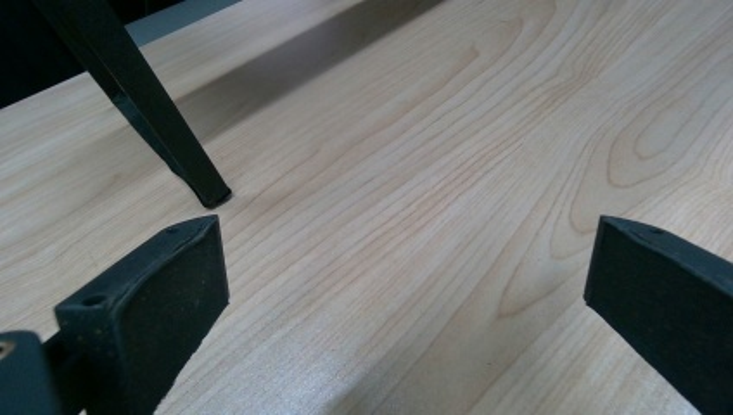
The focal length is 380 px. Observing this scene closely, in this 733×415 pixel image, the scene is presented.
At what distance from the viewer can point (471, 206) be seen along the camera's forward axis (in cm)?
22.8

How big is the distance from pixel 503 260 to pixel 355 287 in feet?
0.264

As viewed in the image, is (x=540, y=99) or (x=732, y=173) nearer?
(x=732, y=173)

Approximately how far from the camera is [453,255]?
0.675 feet

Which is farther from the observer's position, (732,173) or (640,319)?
(732,173)

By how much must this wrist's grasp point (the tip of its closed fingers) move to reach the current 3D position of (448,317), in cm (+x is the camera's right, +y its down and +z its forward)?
(3.0, 4.7, 6.9)

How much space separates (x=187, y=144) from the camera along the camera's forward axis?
19.8cm

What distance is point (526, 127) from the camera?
0.880ft

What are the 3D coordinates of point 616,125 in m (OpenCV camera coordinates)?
(0.171, -0.056, 0.252)

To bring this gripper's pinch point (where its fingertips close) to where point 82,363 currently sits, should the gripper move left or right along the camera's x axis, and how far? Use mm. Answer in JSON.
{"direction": "left", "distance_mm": 53}

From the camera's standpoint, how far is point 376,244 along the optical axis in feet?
0.725

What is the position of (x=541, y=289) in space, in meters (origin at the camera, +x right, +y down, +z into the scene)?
(0.087, 0.040, 0.182)

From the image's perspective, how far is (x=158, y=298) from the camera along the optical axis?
65 mm

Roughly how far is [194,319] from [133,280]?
2.1 cm

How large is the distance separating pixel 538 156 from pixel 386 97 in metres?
0.142

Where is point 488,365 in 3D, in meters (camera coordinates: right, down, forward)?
(0.054, 0.069, 0.163)

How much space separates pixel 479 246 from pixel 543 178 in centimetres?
6.7

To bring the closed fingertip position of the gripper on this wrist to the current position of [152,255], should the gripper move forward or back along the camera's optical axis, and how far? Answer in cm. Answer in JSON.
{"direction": "back", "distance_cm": 4.2}

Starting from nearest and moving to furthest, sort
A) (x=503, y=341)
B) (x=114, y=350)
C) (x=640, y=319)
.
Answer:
(x=114, y=350), (x=640, y=319), (x=503, y=341)

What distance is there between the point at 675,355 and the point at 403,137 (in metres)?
0.229

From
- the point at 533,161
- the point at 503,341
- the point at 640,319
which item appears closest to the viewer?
the point at 640,319

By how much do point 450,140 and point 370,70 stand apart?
5.61 inches

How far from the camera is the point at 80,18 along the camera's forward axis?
14.5 cm

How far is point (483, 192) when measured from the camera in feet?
0.765

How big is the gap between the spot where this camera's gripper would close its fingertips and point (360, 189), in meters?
0.146

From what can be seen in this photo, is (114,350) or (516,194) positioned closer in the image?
(114,350)

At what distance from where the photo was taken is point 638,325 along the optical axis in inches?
3.27
